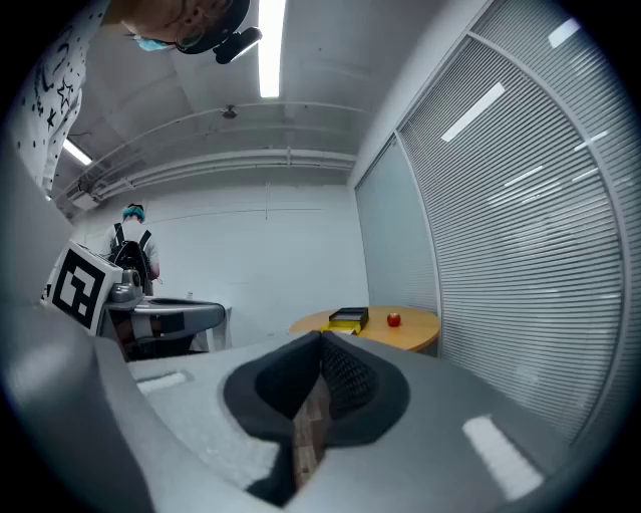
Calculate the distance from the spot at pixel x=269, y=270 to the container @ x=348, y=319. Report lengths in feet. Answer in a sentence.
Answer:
Measured point to point, the spot at pixel x=269, y=270 and the container @ x=348, y=319 are 5.0 feet apart.
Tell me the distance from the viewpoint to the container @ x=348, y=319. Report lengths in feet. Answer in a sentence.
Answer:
The container @ x=348, y=319 sits 2.8 feet from the camera.
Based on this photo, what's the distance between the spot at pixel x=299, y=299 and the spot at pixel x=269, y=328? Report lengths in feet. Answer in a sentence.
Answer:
The distance separating the spot at pixel x=299, y=299 and the spot at pixel x=269, y=328 is roughly 1.9 feet.
